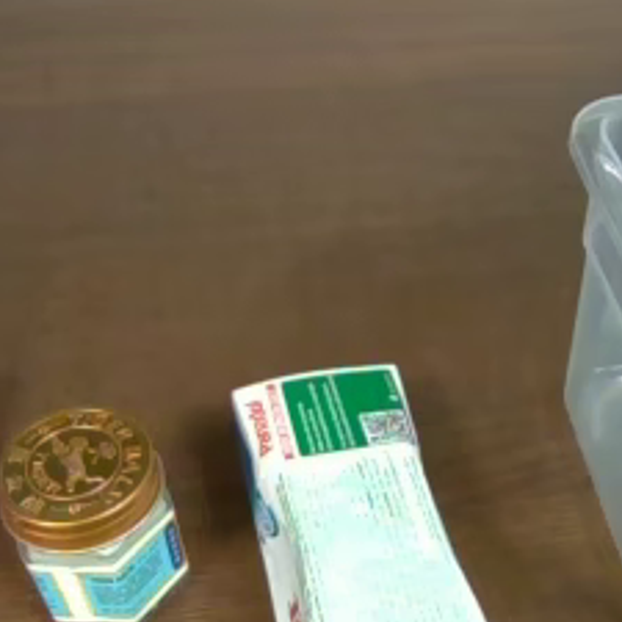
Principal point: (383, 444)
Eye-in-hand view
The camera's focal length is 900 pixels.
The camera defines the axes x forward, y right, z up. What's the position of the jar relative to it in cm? (21.5, -7.1, -1.6)
